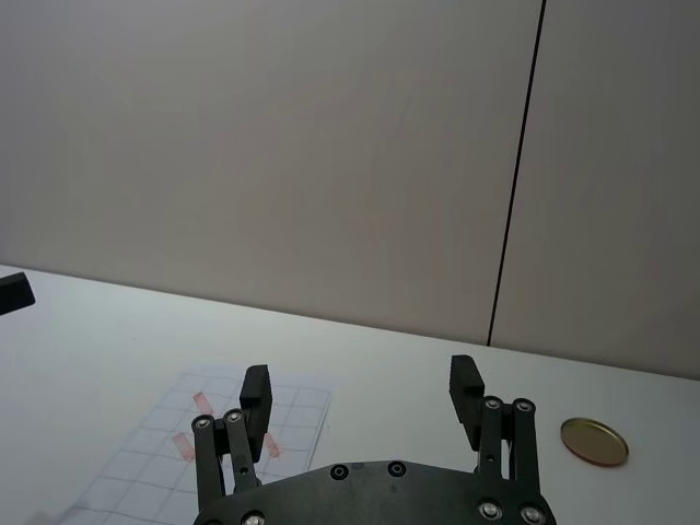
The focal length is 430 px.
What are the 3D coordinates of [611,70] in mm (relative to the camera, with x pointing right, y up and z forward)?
(285, 209, 464)

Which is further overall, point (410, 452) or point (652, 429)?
point (652, 429)

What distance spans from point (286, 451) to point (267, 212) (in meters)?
0.34

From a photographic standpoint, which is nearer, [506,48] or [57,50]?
[506,48]

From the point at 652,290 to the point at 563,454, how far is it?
244 mm

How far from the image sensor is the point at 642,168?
0.49m

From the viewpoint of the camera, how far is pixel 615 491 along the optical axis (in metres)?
0.40

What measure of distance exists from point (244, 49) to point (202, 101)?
0.10 metres

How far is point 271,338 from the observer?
2.052 ft

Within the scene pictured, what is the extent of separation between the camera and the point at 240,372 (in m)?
0.55

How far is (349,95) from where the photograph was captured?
0.55 meters

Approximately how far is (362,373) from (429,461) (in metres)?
0.15

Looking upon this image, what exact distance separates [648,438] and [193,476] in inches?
18.84

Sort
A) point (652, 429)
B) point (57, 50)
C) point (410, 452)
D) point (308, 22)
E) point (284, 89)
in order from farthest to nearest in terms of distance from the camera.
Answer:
point (57, 50)
point (284, 89)
point (308, 22)
point (652, 429)
point (410, 452)

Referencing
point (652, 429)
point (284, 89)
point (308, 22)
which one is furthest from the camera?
point (284, 89)

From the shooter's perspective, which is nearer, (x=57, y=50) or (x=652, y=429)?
(x=652, y=429)

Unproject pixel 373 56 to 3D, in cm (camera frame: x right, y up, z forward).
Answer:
(3.0, 25.4, 52.7)

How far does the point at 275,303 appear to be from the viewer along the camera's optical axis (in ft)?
2.29

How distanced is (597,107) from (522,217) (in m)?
0.15

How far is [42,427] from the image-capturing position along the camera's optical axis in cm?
46.7

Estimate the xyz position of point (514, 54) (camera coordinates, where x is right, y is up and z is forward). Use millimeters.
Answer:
(188, 237, 485)

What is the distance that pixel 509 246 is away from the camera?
564 millimetres

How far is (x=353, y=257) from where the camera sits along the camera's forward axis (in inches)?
24.91
